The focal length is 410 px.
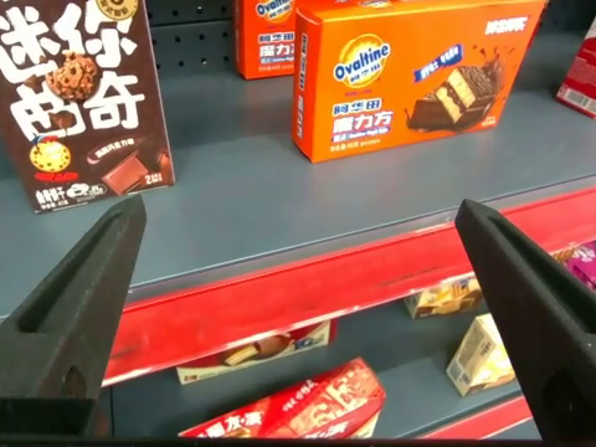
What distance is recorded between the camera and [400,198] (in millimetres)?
283

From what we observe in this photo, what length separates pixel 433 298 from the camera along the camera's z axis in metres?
0.727

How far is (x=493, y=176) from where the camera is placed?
0.311 meters

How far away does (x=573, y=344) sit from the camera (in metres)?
0.075

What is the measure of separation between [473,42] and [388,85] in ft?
0.240

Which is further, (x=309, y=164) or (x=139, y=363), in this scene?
(x=309, y=164)

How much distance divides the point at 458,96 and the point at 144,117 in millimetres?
244

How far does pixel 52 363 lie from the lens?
0.066 metres

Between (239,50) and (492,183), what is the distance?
293 millimetres

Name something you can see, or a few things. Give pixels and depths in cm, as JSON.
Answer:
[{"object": "brown box", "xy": [66, 87], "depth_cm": 21.9}, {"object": "orange box", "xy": [414, 75], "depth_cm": 30.2}, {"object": "shelf", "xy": [252, 211], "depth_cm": 26.6}]

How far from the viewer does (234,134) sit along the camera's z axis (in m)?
0.347

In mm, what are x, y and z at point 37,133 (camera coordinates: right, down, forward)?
(-152, -53, 226)

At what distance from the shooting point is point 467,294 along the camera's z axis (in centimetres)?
74.6

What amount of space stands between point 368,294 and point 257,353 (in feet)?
1.406

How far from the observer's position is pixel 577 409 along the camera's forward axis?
0.244 ft

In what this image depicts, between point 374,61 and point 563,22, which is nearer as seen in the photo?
point 374,61

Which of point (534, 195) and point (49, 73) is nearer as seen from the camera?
point (49, 73)

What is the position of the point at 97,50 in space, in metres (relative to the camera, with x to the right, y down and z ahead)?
(-0.110, -0.096, 0.215)
